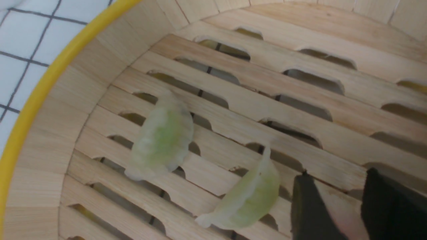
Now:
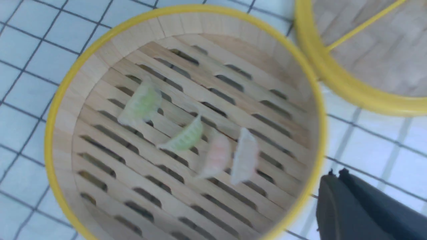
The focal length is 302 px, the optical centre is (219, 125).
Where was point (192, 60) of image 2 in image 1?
[237, 52]
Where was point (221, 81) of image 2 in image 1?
[295, 81]
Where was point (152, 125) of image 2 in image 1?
[183, 176]
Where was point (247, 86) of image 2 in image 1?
[349, 82]
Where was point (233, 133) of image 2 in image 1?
[338, 178]
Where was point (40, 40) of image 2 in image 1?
[27, 62]
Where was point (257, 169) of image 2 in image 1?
out of view
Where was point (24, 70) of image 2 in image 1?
[10, 108]
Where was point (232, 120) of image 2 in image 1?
[331, 151]
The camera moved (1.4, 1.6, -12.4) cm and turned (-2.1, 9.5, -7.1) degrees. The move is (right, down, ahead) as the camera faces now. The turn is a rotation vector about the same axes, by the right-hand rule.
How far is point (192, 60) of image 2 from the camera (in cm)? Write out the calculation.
Same point in image 1: (237, 52)
Lens distortion: small
Without the rotation = (237, 52) rotated by (2.1, -9.5, 7.1) degrees = (197, 40)
Parallax in y = 40 - 60 = -20 px
Pixels from centre = 40 - 125 = -85 px
Depth = (focal length × move down - pixels from centre × move ahead) / parallax = (302 × 1.6 - (-85) × (-12.4)) / (-20) = (483.2 - 1054) / (-20) = -570.8 / (-20) = 28.5 cm
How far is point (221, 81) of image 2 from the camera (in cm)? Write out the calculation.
Same point in image 1: (295, 81)
Lens distortion: small
Without the rotation = (295, 81) rotated by (2.1, -9.5, 7.1) degrees = (249, 78)
Parallax in x = 249 - 221 = 28 px
Pixels from centre = 249 - 219 = 30 px
Depth = (focal length × move right - pixels from centre × move ahead) / parallax = (302 × 1.4 - 30 × (-12.4)) / 28 = (422.8 - (-372)) / 28 = 794.8 / 28 = 28.4 cm
